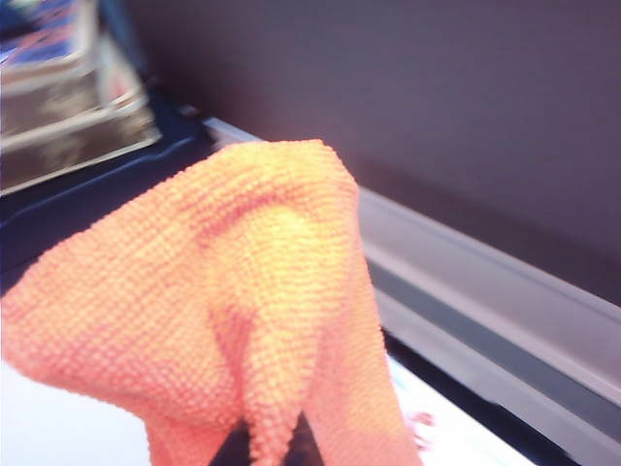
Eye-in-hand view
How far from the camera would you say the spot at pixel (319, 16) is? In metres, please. 0.374 metres
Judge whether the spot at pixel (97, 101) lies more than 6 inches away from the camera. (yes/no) yes
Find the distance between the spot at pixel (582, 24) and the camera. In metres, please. 0.238 metres
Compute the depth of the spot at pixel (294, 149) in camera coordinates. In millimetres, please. 116 millimetres
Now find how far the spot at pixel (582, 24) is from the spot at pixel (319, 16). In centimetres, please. 20.8 centimetres
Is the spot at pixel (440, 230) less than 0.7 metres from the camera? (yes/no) yes
